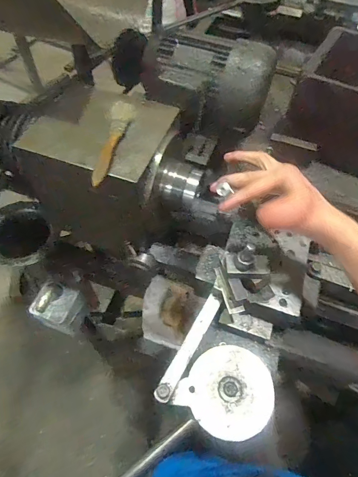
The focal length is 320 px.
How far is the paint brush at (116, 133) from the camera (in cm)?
41.1
